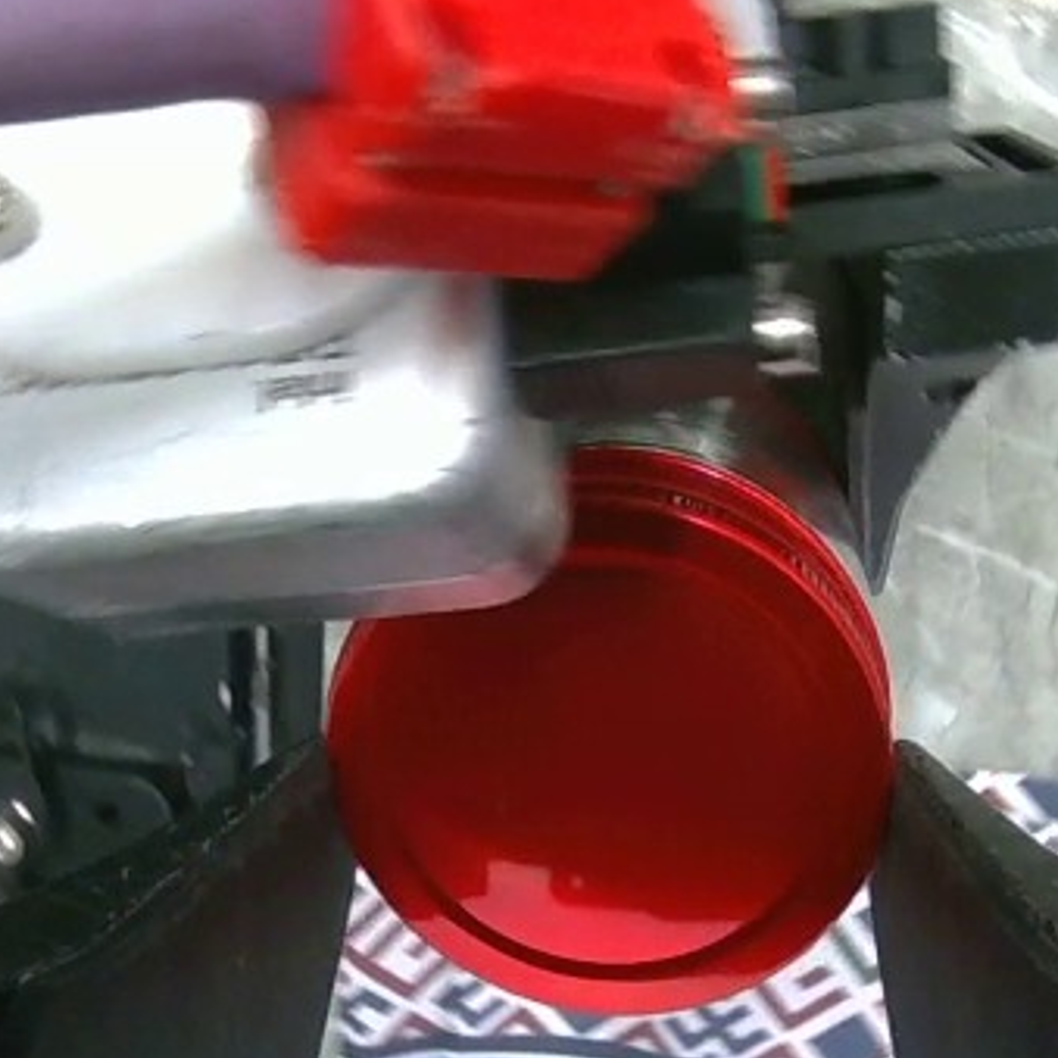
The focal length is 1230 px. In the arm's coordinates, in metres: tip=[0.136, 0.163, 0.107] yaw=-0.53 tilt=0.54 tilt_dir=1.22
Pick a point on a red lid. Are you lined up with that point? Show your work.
Red lid: at (616, 778)
Going straight down, the gripper lands at: (607, 767)
Offset right in the image ~ 0.003 m
Offset up in the image ~ 0.005 m
Image right, in the arm's axes = (cos(yaw), sin(yaw)) = (cos(-0.53), sin(-0.53)) = (0.863, -0.506)
Image up, in the arm's axes = (-sin(yaw), cos(yaw)) = (0.506, 0.863)
Move = offset right * image right + offset up * image up = 0.003 * (0.863, -0.506) + 0.005 * (0.506, 0.863) = (0.005, 0.003) m
New position = tip + move = (0.136, 0.163) + (0.005, 0.003) = (0.141, 0.166) m
Distance to move = sqrt(0.005**2 + 0.003**2) = 0.006 m
Lined up (within 0.02 m)? 0.006 < 0.02, so yes
